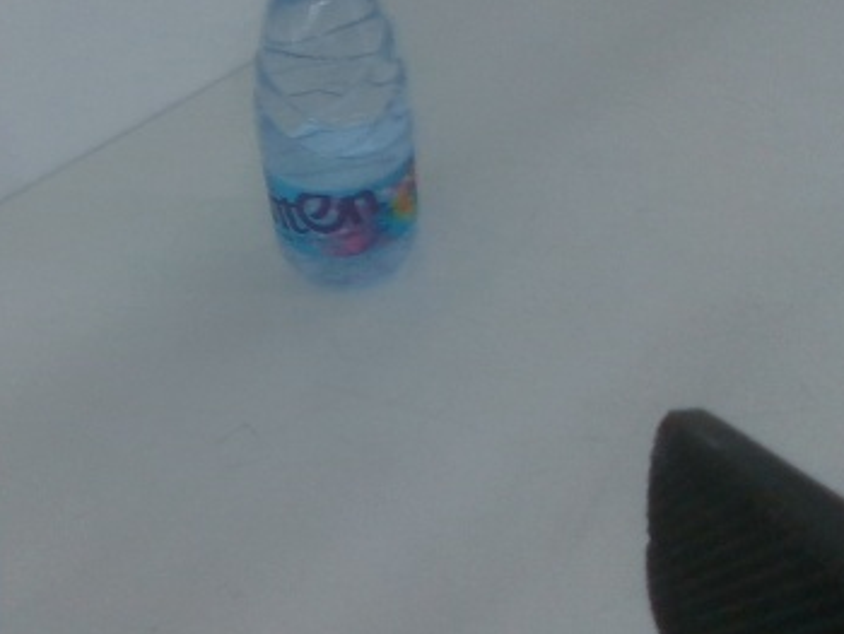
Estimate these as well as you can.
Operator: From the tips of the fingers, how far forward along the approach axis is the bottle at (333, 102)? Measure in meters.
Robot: ~0.310m
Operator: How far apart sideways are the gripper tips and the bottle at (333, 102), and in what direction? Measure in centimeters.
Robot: right: 1.6cm
